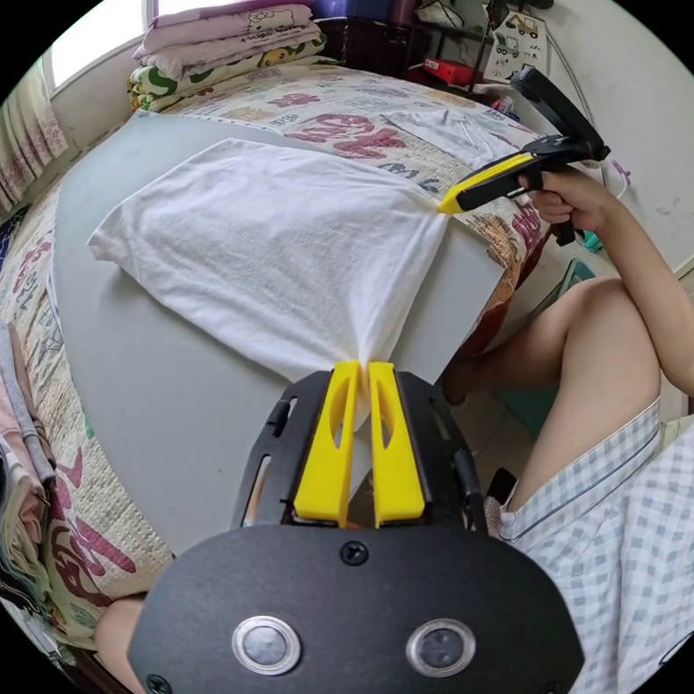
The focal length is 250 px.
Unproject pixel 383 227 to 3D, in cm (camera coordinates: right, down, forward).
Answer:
(3.6, -12.3, 23.6)

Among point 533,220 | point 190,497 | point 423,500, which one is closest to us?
point 423,500

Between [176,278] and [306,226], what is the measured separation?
14.3 centimetres

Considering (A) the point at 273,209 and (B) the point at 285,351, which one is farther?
(A) the point at 273,209

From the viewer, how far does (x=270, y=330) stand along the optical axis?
0.653 ft

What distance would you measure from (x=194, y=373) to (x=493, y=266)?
34.4cm

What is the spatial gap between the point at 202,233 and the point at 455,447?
0.29 metres

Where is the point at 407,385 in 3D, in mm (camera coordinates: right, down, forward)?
(26, 16, 102)

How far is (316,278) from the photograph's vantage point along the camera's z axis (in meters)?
0.21

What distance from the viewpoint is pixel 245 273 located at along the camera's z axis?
0.703 feet

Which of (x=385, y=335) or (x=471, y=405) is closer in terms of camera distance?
(x=385, y=335)

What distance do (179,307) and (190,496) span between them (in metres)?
0.17

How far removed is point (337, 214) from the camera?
0.23 m

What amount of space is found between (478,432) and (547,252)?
112.5 centimetres

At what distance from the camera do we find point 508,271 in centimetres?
32.2

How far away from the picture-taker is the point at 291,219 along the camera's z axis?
0.769 feet

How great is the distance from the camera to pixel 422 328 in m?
0.22

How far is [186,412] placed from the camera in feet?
0.60

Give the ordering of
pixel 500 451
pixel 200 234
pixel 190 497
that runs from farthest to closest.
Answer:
pixel 500 451, pixel 200 234, pixel 190 497

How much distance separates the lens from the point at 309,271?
21.4cm

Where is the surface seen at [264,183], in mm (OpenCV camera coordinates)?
(-104, -204, 261)

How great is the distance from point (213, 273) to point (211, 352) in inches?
3.03

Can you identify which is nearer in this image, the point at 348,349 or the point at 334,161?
the point at 348,349
